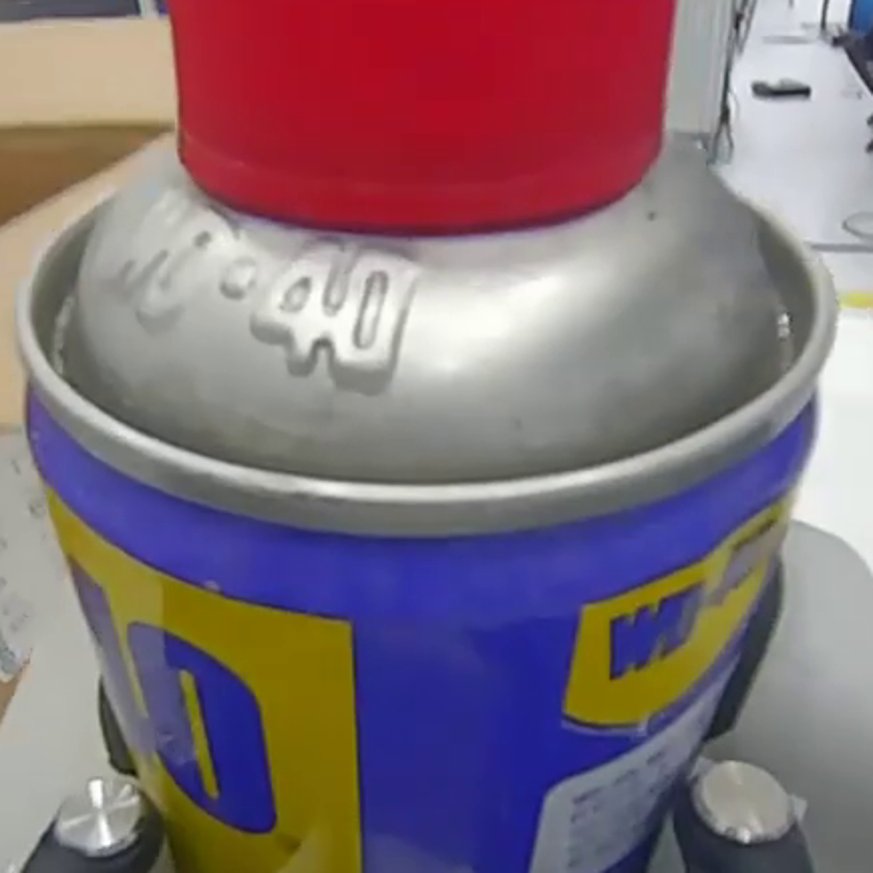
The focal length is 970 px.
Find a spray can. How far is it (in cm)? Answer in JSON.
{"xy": [421, 397], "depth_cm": 6.2}
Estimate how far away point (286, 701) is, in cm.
7.1
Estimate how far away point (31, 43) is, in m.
0.46
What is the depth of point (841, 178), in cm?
298.0
